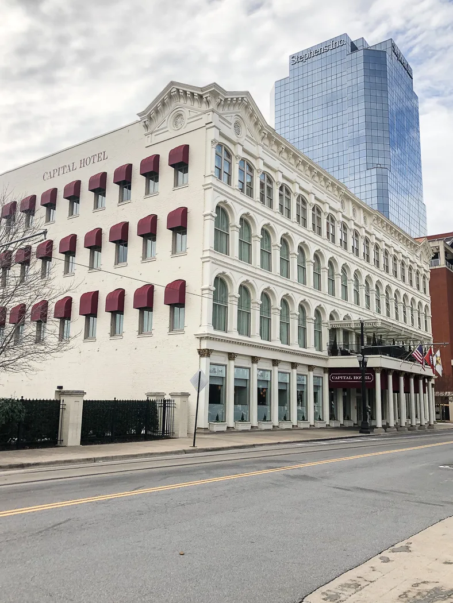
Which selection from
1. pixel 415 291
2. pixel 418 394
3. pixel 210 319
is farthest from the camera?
pixel 415 291

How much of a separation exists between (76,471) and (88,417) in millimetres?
7264

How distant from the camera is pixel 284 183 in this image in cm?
3919

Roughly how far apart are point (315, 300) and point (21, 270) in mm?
21697

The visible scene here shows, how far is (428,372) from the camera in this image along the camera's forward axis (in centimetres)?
5312

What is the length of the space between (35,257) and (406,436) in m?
28.8

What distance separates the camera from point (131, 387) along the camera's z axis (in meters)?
32.4

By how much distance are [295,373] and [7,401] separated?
2339 centimetres

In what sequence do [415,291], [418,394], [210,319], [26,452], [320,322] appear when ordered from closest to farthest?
[26,452], [210,319], [320,322], [418,394], [415,291]

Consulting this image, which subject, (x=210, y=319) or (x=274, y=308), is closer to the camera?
(x=210, y=319)

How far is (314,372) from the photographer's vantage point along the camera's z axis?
40.8m

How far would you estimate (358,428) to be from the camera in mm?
41781

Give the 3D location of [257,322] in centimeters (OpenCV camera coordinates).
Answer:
(191, 131, 3412)

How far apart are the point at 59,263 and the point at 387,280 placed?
105 feet

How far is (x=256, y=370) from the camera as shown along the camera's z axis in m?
33.7

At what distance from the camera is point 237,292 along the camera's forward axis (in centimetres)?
3275

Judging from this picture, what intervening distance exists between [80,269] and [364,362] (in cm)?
2021

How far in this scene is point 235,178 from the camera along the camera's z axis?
1329 inches

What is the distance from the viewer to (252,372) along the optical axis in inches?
1316

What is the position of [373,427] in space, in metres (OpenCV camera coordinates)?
(11.48, 9.87, 42.88)

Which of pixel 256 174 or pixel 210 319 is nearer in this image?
pixel 210 319

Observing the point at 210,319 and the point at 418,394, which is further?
the point at 418,394

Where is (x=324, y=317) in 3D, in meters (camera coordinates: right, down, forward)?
(7.62, 1.27, 42.66)
